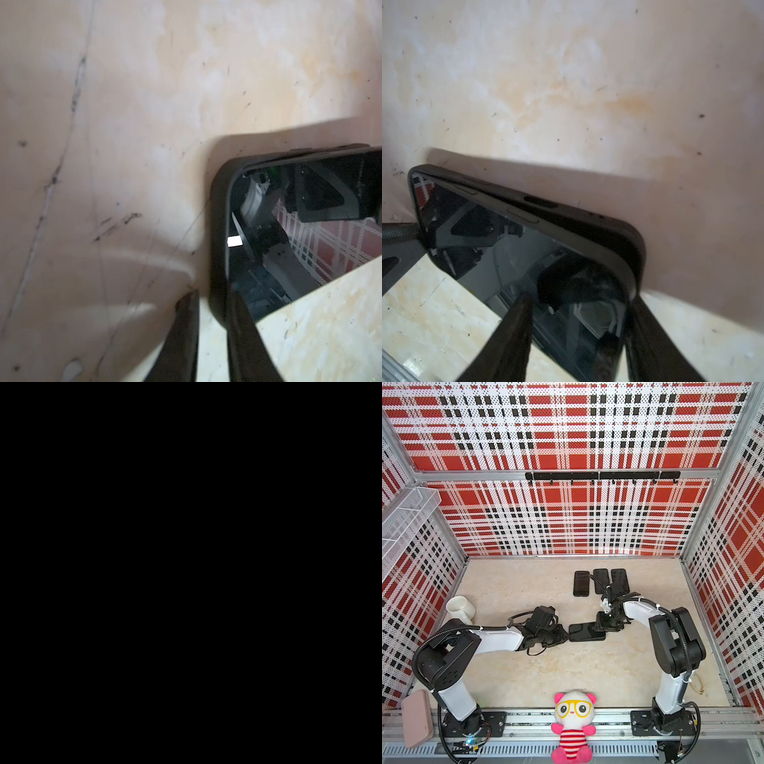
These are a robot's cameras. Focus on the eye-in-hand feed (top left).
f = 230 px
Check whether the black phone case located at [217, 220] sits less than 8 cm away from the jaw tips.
Yes.
